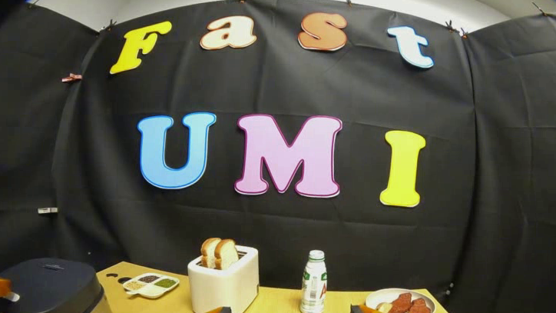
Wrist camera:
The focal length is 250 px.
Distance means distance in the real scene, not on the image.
A straight line from the spot at pixel (370, 175) to the spot at pixel (280, 308) would be 22.9 inches long.
Between the spot at pixel (280, 308) and the spot at pixel (474, 158), the more distant from the lens is the spot at pixel (474, 158).
From the lens, the spot at pixel (436, 304) is about 18.8 inches away.
The picture puts the spot at pixel (370, 175) at a depth of 32.8 inches.
The z-distance from the camera to the spot at pixel (225, 213) is 32.8 inches.
Judging by eye, the spot at pixel (281, 91) is 35.4 inches from the camera.
The distance between the lens and the spot at pixel (120, 84) is 35.5 inches.
